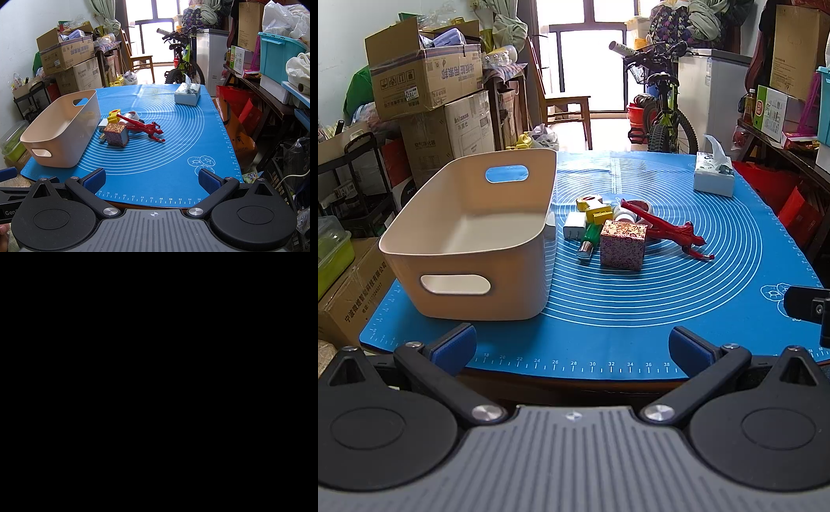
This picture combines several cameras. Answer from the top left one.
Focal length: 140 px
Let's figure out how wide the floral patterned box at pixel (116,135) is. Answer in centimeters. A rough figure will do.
~8 cm
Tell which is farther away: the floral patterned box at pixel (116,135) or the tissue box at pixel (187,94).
the tissue box
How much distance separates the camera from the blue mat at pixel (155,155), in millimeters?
~371 mm
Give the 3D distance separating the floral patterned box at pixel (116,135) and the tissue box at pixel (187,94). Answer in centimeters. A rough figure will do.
~32 cm
